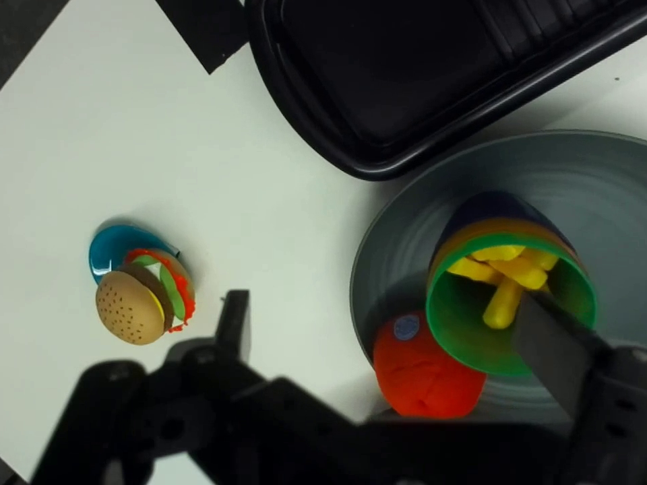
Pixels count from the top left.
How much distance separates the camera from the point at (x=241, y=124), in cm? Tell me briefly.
37.0 cm.

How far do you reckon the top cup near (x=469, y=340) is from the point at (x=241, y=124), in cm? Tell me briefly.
Looks like 22.1 cm.

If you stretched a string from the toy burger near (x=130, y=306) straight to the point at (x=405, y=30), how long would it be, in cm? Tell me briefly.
Somewhere around 28.4 cm.

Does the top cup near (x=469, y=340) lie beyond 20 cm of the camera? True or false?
true

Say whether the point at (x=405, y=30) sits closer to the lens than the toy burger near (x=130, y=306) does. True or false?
true

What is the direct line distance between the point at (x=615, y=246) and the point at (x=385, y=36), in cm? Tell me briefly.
Best guess: 20.5 cm.

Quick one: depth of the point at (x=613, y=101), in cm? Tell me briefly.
I'd estimate 31.2 cm.

